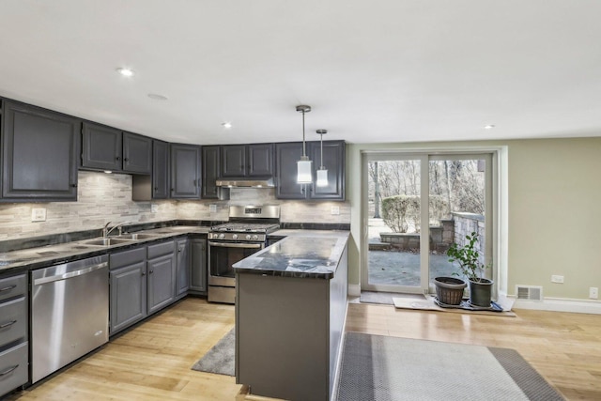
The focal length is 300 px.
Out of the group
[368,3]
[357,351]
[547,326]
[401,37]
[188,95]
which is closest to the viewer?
[368,3]

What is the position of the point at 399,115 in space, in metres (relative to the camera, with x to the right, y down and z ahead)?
(0.92, -0.78, 2.77)

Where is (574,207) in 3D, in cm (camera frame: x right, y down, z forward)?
(337, 8, 368)

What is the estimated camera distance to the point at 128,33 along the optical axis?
138 centimetres

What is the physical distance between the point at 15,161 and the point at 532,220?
536 cm

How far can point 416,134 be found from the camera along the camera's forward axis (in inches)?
142

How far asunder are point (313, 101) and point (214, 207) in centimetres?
278

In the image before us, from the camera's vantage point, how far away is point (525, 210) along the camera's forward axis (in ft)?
12.4

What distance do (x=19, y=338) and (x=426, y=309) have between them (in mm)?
3875

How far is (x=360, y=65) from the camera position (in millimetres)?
1708

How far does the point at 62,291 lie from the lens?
2.31 metres

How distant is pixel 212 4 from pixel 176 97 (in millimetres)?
1230

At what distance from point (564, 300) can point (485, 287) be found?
3.21ft

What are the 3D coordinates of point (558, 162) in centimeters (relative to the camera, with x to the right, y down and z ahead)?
(319, -47, 371)

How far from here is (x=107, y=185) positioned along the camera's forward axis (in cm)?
355

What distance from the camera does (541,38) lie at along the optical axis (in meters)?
1.42

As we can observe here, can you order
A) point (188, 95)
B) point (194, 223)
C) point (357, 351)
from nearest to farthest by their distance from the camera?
point (188, 95), point (357, 351), point (194, 223)

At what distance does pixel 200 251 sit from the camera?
156 inches

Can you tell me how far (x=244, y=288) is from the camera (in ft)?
6.31

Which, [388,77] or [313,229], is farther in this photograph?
[313,229]

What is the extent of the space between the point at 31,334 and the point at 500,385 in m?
3.42

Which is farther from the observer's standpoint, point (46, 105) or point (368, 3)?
point (46, 105)

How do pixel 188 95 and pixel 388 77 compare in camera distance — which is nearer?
pixel 388 77
